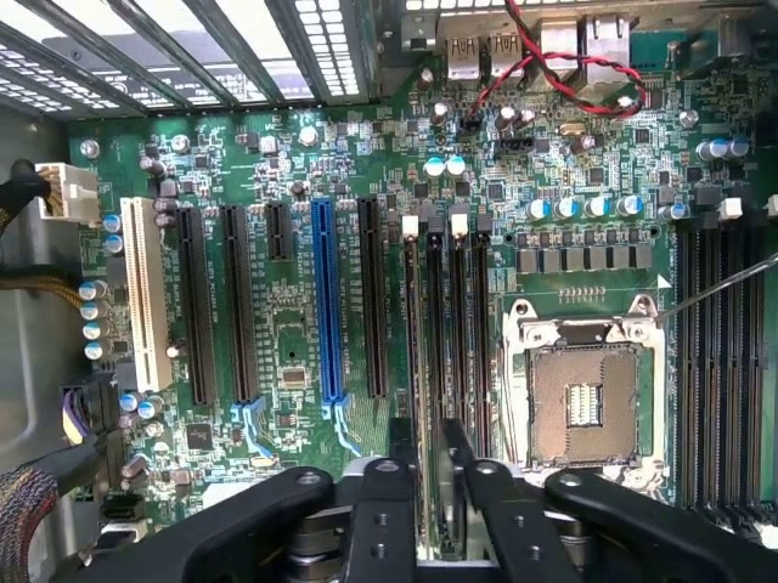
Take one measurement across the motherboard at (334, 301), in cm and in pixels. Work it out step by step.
True size ≈ 31.0 cm
Opposite edges: (90, 301), (766, 301)
Apparent size = 766 − 90 = 676 px
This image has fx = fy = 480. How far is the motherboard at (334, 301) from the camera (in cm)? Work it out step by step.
Distance = focal length × true size / apparent size = 480 × 31.0 / 676 = 22.0 cm
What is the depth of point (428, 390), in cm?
22.3
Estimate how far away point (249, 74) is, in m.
0.18
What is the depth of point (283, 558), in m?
0.10
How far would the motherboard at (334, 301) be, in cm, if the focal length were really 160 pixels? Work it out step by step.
Distance = focal length × true size / apparent size = 160 × 31.0 / 676 = 7.3 cm
